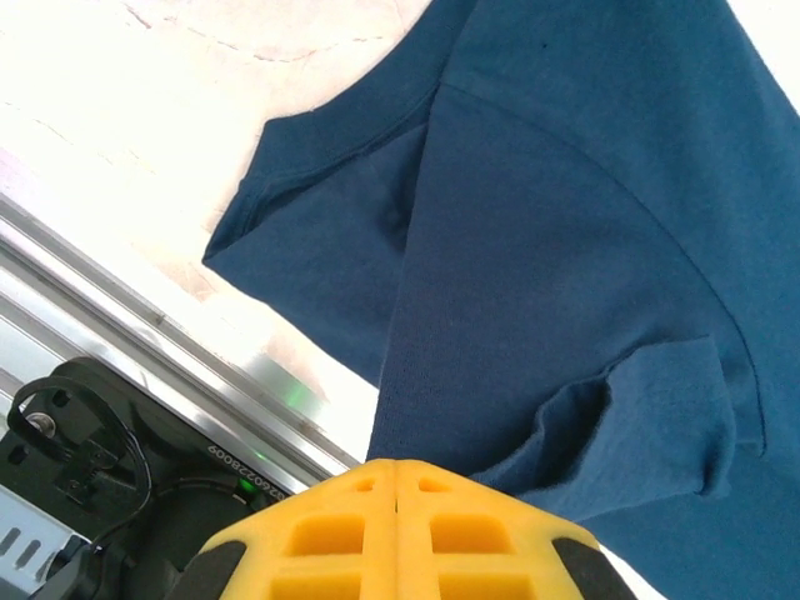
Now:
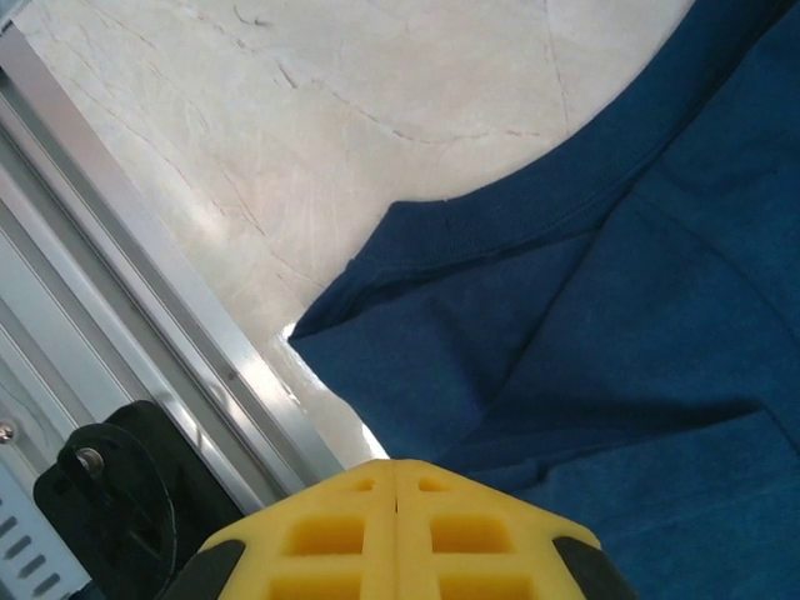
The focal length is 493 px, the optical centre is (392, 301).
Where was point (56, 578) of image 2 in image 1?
[37, 543]
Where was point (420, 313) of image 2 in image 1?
[313, 211]
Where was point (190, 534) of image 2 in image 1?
[156, 463]
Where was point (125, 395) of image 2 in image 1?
[57, 357]
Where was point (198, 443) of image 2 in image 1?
[144, 383]
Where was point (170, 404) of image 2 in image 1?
[106, 354]
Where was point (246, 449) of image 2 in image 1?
[189, 380]
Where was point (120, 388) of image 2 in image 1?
[50, 352]
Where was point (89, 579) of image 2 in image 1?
[71, 532]
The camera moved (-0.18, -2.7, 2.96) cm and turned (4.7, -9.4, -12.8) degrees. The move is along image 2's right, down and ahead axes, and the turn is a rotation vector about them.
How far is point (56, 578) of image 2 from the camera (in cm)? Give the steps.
In image 1: (37, 543)
Lens distortion: small
Corrected for the turn = (37, 543) rotated by (-4.7, 9.4, 12.8) degrees = (93, 495)
Parallax in y = 495 - 578 = -83 px
Pixels from centre = 495 - 301 = 194 px
Depth = (focal length × move down - pixels from centre × move ahead) / parallax = (493 × (-2.7) - 194 × 2.96) / (-83) = (-1331.1 - 574.24) / (-83) = -1905.34 / (-83) = 23.0 cm
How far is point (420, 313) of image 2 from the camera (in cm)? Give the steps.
In image 1: (313, 211)
Lens distortion: small
Corrected for the turn = (313, 211) rotated by (-4.7, 9.4, 12.8) degrees = (411, 247)
Parallax in y = 247 - 313 = -66 px
Pixels from centre = 247 - 301 = -54 px
Depth = (focal length × move down - pixels from centre × move ahead) / parallax = (493 × (-2.7) - (-54) × 2.96) / (-66) = (-1331.1 - (-159.84)) / (-66) = -1171.26 / (-66) = 17.7 cm
